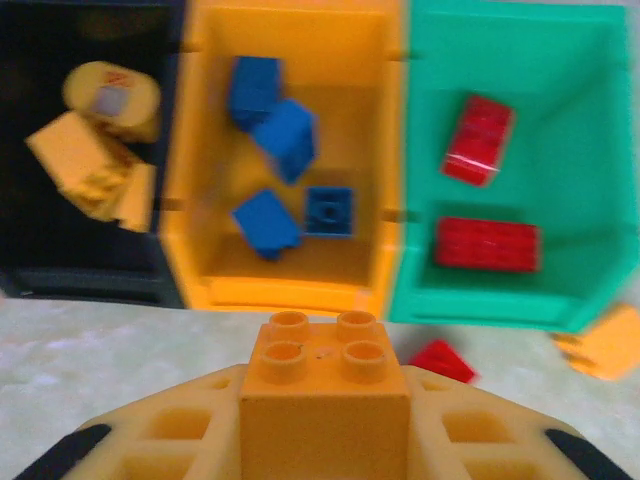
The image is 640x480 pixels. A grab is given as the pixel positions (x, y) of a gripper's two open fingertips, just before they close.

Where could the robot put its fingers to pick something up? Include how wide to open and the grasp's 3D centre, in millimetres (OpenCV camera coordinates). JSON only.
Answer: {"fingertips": [[242, 180], [336, 112]], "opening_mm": 74, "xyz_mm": [-19, -59, 249]}

